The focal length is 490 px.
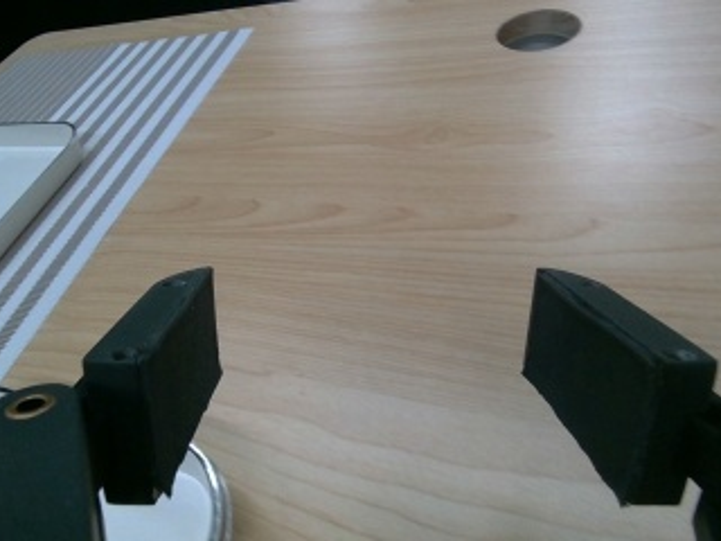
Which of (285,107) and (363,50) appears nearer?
(285,107)

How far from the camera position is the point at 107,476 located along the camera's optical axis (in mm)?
69

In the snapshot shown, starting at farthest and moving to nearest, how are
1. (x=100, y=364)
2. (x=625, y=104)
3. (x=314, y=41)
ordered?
(x=314, y=41) > (x=625, y=104) > (x=100, y=364)

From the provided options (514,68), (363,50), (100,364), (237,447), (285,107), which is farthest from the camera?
(363,50)

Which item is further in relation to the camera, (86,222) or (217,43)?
(217,43)

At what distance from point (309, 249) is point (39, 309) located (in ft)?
0.503

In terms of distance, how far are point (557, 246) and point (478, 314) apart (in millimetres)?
47

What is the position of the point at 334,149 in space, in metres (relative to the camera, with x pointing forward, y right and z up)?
(0.284, -0.015, 0.070)

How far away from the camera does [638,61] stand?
0.899 feet

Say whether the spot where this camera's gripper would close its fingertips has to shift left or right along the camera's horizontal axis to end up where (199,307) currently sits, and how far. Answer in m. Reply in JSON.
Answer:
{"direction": "left", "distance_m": 0.031}

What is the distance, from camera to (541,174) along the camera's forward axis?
0.781 feet

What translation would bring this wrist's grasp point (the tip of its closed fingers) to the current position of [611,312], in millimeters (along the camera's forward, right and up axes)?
(-31, 38, 0)

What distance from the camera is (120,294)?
249 mm

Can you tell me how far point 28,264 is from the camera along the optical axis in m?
0.281

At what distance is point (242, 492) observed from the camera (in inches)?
6.86

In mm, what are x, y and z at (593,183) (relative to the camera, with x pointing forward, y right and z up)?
(228, 106, 39)

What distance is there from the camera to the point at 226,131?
322 mm

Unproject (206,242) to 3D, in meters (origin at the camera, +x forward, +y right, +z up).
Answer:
(0.260, -0.083, 0.015)

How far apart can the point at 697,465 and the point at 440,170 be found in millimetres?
202

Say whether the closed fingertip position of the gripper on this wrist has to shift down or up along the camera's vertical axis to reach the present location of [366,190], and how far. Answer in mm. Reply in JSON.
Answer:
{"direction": "up", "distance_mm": 48}

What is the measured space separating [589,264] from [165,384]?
179 millimetres

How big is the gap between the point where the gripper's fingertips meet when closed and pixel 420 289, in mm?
102

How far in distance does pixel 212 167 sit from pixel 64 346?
0.133 m

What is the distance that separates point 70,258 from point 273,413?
0.172 meters

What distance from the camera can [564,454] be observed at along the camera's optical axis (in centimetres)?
16.2

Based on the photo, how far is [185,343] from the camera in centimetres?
8.0

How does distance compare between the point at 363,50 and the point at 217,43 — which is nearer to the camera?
the point at 363,50
